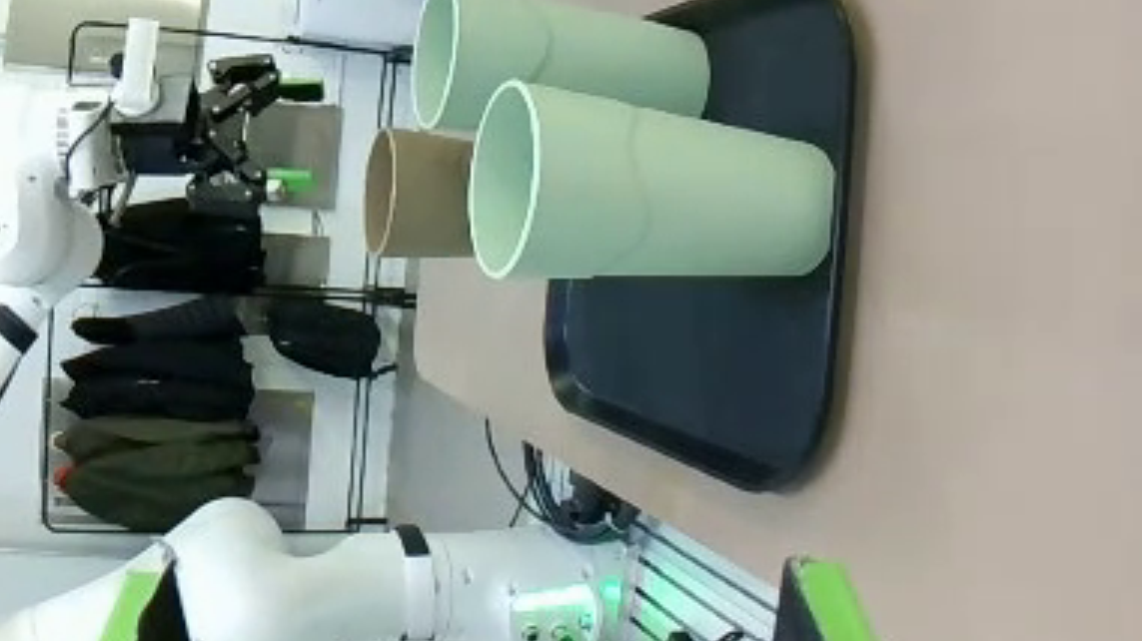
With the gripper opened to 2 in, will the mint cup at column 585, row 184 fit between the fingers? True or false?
false
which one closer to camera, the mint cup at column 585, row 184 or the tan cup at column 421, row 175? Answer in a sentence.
Between the mint cup at column 585, row 184 and the tan cup at column 421, row 175, the one that comes first in depth is the mint cup.
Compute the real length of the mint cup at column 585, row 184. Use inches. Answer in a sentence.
A ruler laid along the mint cup at column 585, row 184 would read about 6.8 in.
